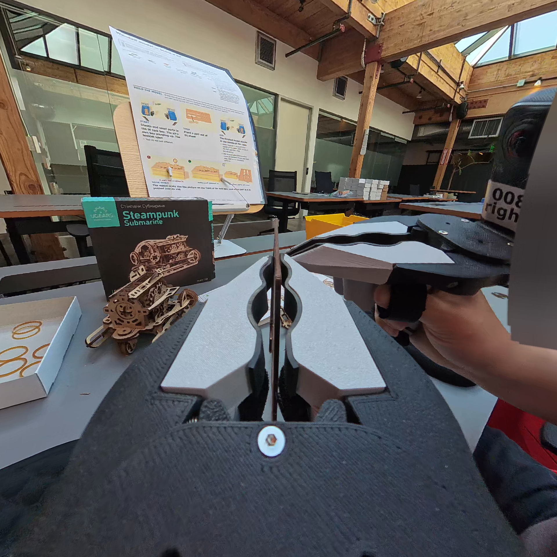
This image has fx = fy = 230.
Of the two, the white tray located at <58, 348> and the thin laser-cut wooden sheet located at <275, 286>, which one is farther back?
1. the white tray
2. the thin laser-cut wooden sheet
1. the white tray
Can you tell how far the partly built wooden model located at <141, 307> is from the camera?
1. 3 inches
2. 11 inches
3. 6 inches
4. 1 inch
2. 11 inches
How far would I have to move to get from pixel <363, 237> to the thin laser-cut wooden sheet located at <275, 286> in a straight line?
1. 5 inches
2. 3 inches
2. 3 inches
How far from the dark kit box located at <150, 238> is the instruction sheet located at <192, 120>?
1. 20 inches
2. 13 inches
2. 13 inches
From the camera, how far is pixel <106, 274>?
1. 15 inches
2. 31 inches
1. 15 inches
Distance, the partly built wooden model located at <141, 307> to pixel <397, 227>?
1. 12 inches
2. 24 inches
1. 12 inches
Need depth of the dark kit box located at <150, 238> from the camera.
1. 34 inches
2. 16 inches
2. 16 inches
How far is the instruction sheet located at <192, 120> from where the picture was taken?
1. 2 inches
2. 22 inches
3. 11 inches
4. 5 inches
2. 22 inches
